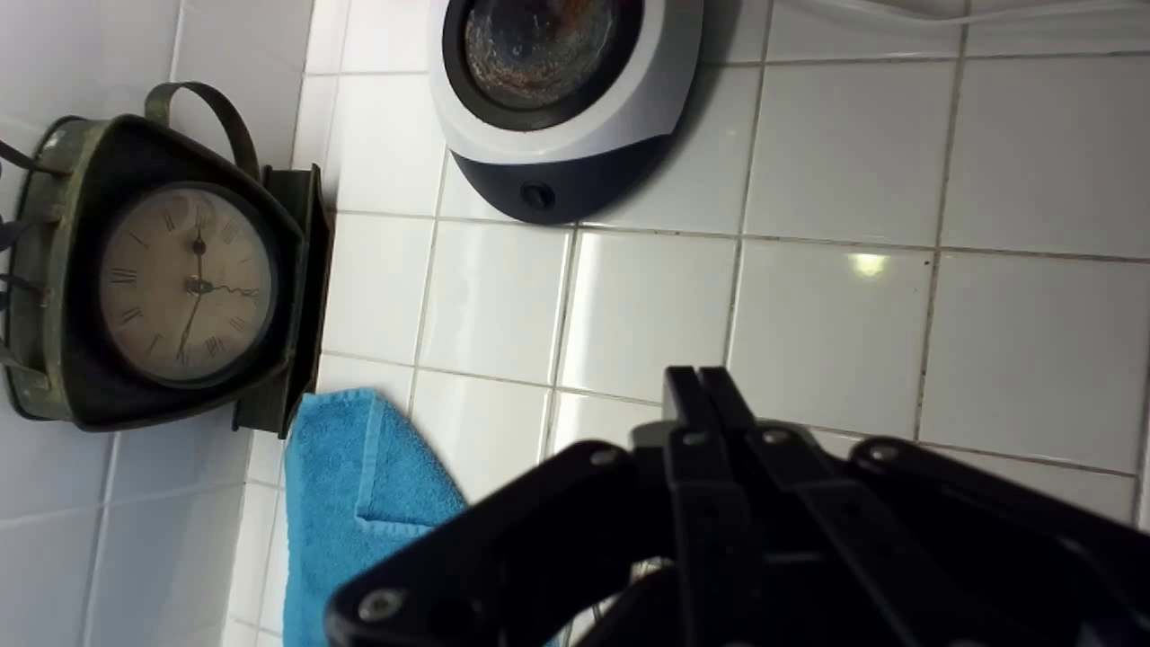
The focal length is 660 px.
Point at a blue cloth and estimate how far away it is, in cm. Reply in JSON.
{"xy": [350, 530], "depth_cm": 49.4}
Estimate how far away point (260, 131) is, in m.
0.52
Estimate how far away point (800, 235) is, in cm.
40.4
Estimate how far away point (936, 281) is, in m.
0.38
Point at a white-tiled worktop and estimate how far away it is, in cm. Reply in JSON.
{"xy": [835, 332], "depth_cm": 39.2}
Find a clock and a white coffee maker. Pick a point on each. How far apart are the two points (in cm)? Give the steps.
Clock: at (189, 283), depth ≈ 42.6 cm
White coffee maker: at (575, 135), depth ≈ 40.2 cm
Gap in the image plane ≈ 26.5 cm
Depth gap = 42.6 - 40.2 = 2.4 cm
Total distance = sqrt(gap in the image plane^2 + depth gap^2) = sqrt(26.5^2 + 2.4^2) = 26.6 cm
